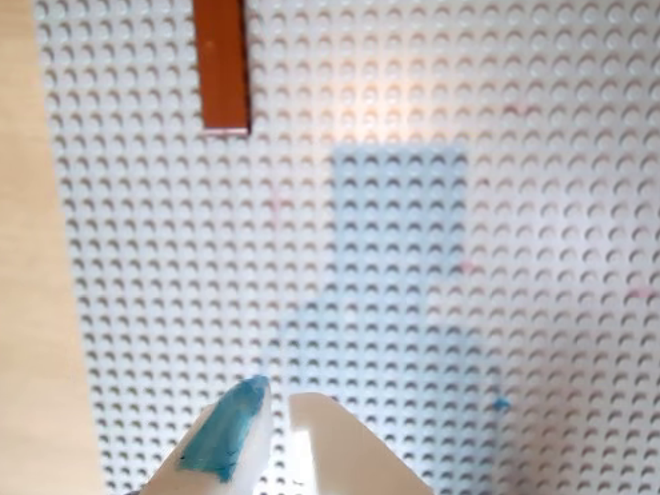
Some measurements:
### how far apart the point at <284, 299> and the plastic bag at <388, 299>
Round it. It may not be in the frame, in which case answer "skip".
skip

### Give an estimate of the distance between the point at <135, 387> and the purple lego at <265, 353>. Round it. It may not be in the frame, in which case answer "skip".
skip

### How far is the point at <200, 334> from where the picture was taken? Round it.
The estimated depth of the point at <200, 334> from the camera is 7 inches.

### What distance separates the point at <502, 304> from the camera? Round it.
From the lens, the point at <502, 304> is about 6 inches away.

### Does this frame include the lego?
yes

